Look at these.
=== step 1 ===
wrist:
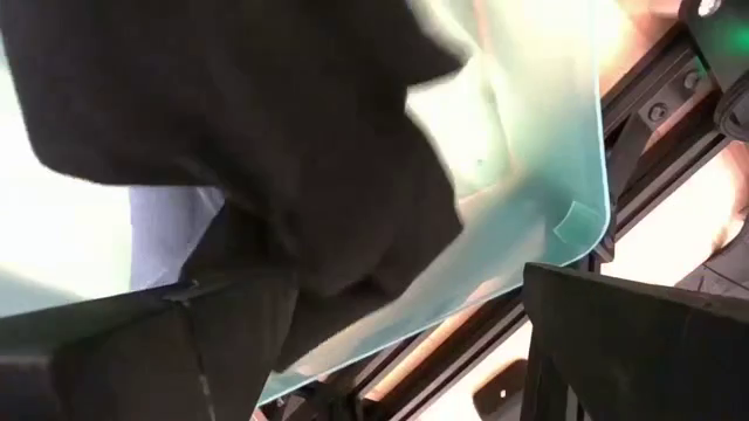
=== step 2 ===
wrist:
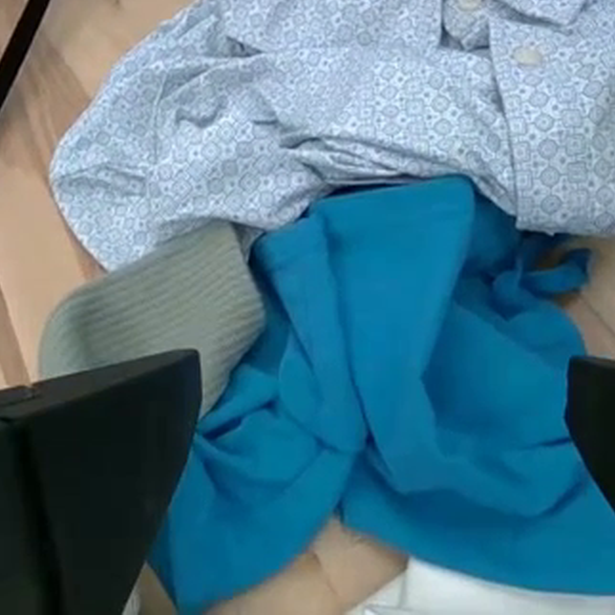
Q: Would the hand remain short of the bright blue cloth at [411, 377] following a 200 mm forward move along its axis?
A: No.
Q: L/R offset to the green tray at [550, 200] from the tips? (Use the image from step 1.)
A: 75 mm to the right.
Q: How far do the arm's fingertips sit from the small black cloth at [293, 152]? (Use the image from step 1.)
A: 55 mm.
